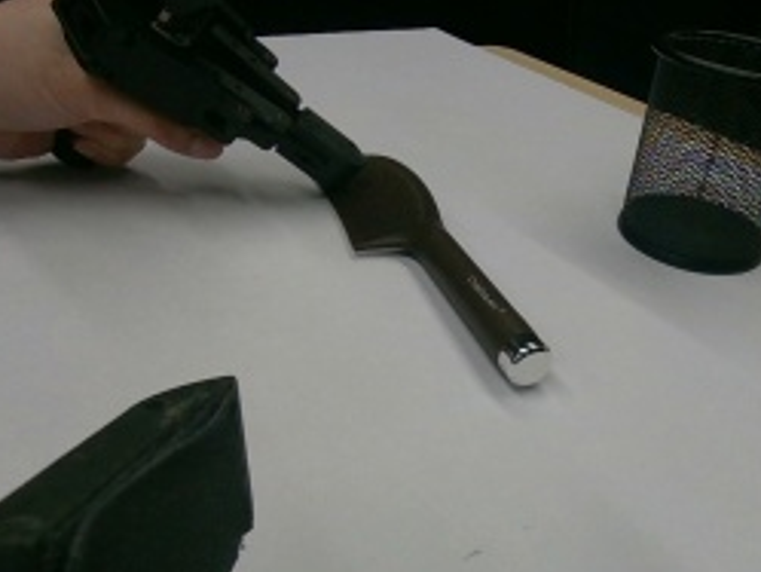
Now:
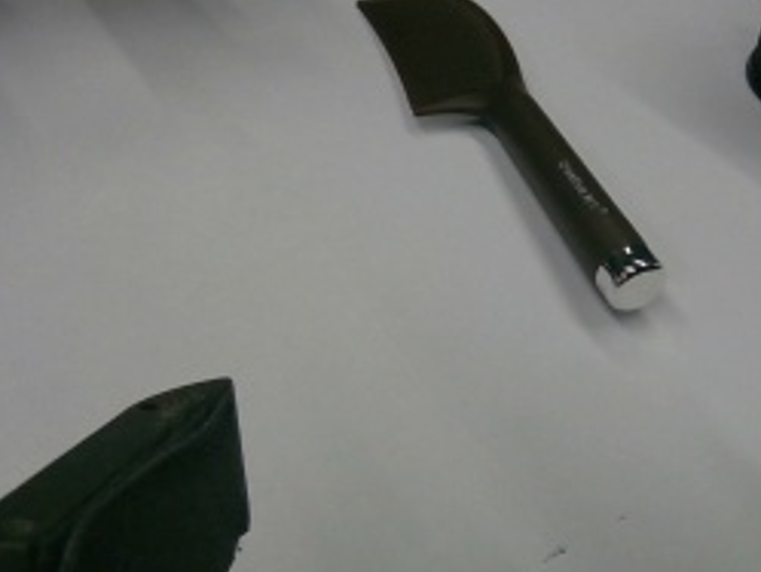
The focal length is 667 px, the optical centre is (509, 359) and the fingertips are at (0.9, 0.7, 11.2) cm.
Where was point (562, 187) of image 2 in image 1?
[470, 295]
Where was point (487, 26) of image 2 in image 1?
[415, 184]
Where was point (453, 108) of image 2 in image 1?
[386, 243]
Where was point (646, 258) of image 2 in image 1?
[536, 342]
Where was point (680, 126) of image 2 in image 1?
[565, 260]
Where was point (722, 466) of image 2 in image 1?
[604, 493]
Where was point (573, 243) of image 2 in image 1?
[479, 335]
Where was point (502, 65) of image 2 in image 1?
[425, 211]
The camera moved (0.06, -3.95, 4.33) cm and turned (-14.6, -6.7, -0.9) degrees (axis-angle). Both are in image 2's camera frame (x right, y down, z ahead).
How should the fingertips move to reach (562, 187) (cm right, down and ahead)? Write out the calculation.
Same point in image 1: (470, 295)
Lens distortion: small
Without the rotation = (470, 295) rotated by (14.6, 6.7, 0.9) degrees = (551, 115)
Parallax in y = 115 - 187 = -72 px
Pixels from centre = 115 - 359 = -244 px
Depth = (focal length * move down - pixels from centre * move ahead) / parallax = (667 * (-3.95) - (-244) * 4.33) / (-72) = (-2634.65 - (-1056.52)) / (-72) = -1578.13 / (-72) = 21.9 cm
Right of the camera = (x - centre x) * depth / focal length = (562 - 509) * 21.9 / 667 = 1.7 cm
Down from the camera = (y - centre y) * depth / focal length = (187 - 359) * 21.9 / 667 = -5.6 cm
Offset = (right, down, depth) - fingertips = (1.7, -5.6, 21.9) - (0.9, 0.7, 11.2) = (0.8, -6.3, 10.7) cm
If I closed now, would that point be between the fingertips? no
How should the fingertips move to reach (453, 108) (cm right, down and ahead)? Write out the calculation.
Same point in image 1: (386, 243)
Lens distortion: small
Without the rotation = (386, 243) rotated by (14.6, 6.7, 0.9) degrees = (462, 57)
Parallax in y = 57 - 108 = -51 px
Pixels from centre = 57 - 359 = -302 px
Depth = (focal length * move down - pixels from centre * move ahead) / parallax = (667 * (-3.95) - (-302) * 4.33) / (-51) = (-2634.65 - (-1307.66)) / (-51) = -1326.99 / (-51) = 26.0 cm
Right of the camera = (x - centre x) * depth / focal length = (453 - 509) * 26.0 / 667 = -2.2 cm
Down from the camera = (y - centre y) * depth / focal length = (108 - 359) * 26.0 / 667 = -9.8 cm
Offset = (right, down, depth) - fingertips = (-2.2, -9.8, 26.0) - (0.9, 0.7, 11.2) = (-3.1, -10.5, 14.8) cm
If I closed now, would that point be between the fingertips? no
